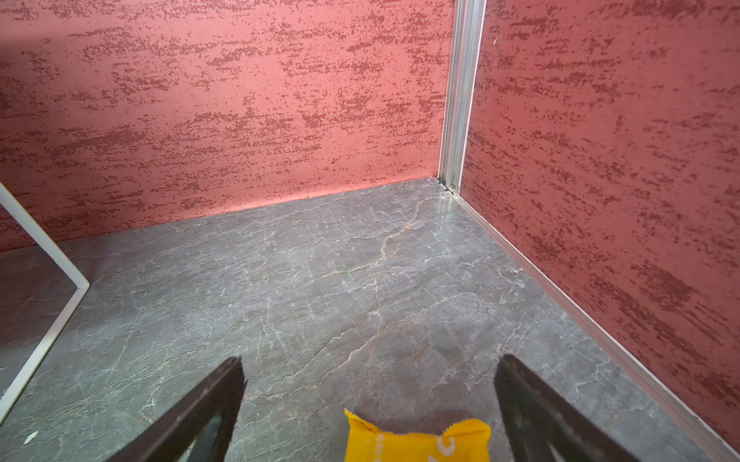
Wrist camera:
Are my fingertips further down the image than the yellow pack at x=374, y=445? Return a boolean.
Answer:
False
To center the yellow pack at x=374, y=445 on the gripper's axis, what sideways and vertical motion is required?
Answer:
Right by 0.6 centimeters, down by 9.6 centimeters
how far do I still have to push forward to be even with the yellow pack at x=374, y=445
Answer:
2.3 centimeters
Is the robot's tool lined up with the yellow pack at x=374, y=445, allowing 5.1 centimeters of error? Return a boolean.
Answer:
False
